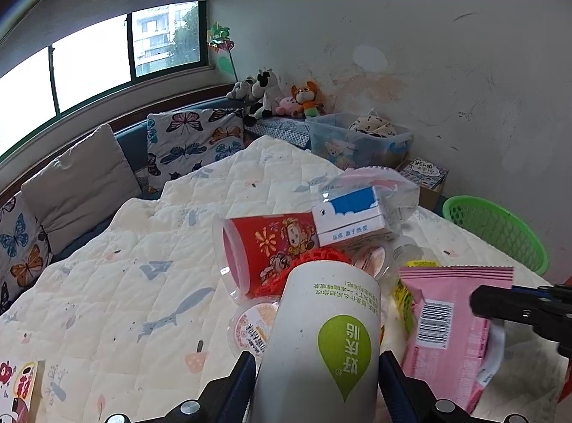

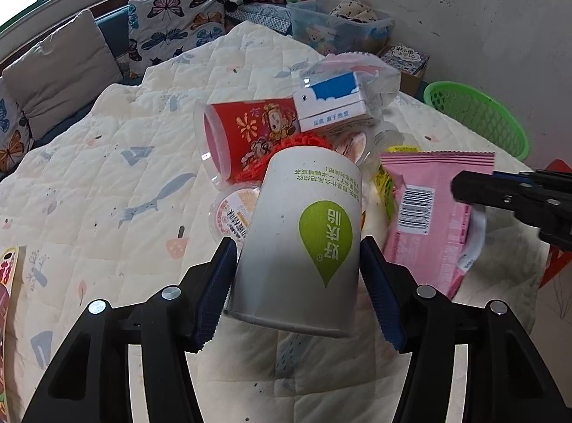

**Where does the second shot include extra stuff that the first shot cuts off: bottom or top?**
bottom

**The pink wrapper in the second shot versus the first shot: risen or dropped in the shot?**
risen

